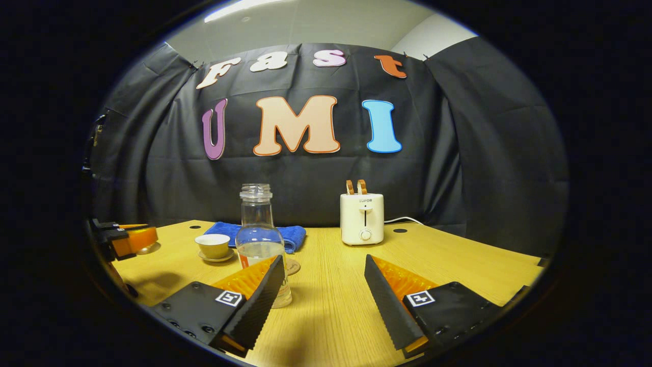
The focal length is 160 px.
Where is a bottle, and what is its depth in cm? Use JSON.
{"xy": [260, 237], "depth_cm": 16.5}
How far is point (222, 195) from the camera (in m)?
0.687
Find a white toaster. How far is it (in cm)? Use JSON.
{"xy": [362, 217], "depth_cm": 44.6}
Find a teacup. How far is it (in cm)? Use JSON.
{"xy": [214, 246], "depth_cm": 27.5}
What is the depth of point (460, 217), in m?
0.569
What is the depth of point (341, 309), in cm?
17.3
